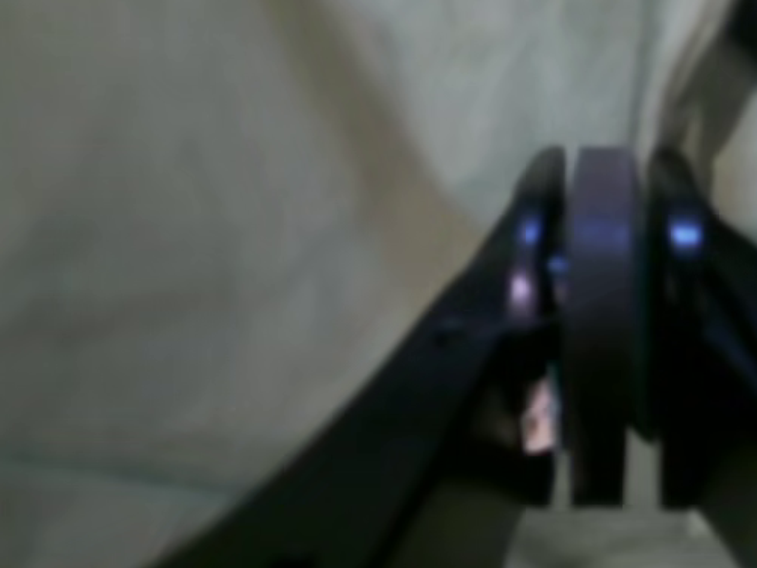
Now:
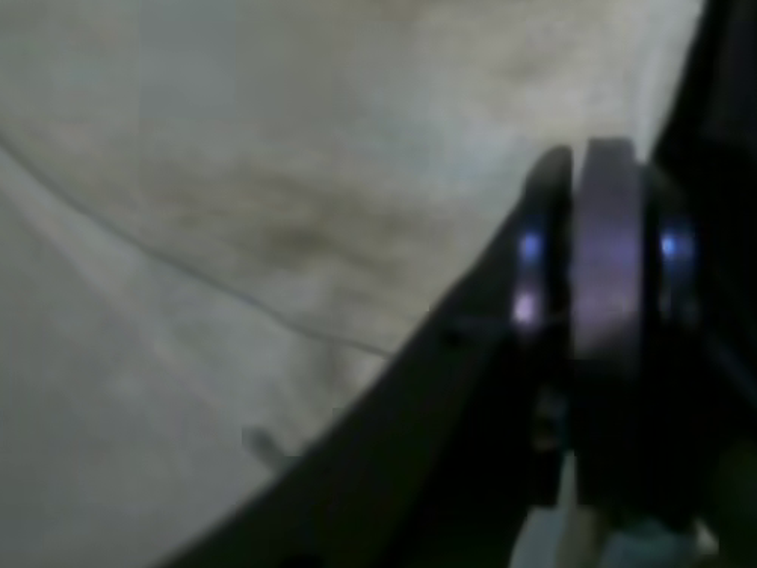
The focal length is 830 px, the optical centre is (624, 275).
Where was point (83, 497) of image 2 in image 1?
[168, 237]
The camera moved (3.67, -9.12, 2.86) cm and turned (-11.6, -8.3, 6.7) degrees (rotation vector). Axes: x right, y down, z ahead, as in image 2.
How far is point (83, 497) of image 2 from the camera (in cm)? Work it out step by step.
In image 1: (168, 237)
Lens distortion: small
Corrected for the turn = (168, 237) rotated by (11.6, 8.3, -6.7) degrees = (295, 118)
Parallax in y = 118 − 497 = -379 px
Pixels from centre = 118 − 275 = -157 px
Depth = (focal length × move down − pixels from centre × move ahead) ÷ parallax = (830 × (-9.12) − (-157) × 2.86) ÷ (-379) = (-7569.6 − (-449.02)) ÷ (-379) = -7120.58 ÷ (-379) = 18.8 cm
